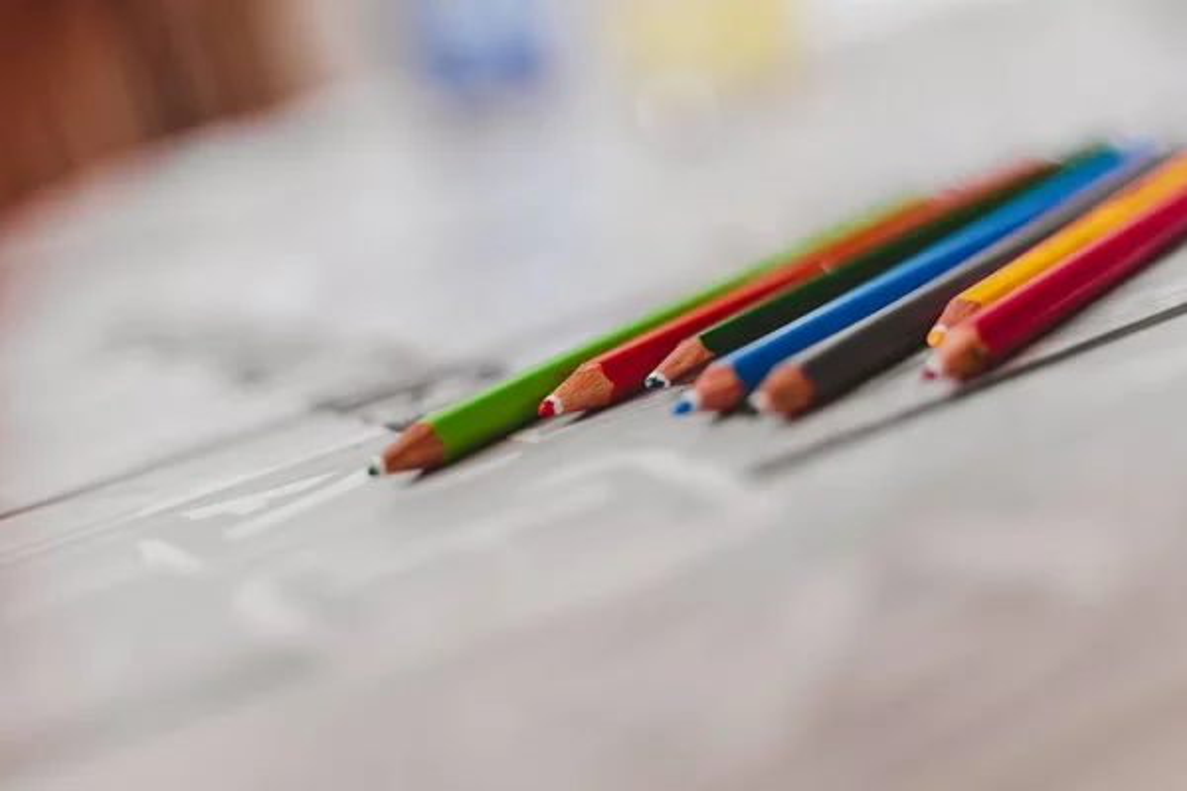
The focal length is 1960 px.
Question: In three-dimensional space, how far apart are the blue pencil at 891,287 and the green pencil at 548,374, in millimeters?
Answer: 75 millimeters

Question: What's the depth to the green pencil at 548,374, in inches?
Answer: 16.3 inches

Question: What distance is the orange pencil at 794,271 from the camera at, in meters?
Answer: 0.447 meters

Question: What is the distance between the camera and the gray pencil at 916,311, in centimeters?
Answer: 40.7 centimeters

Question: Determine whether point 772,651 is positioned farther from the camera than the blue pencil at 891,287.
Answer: nope

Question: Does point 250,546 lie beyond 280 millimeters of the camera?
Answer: yep

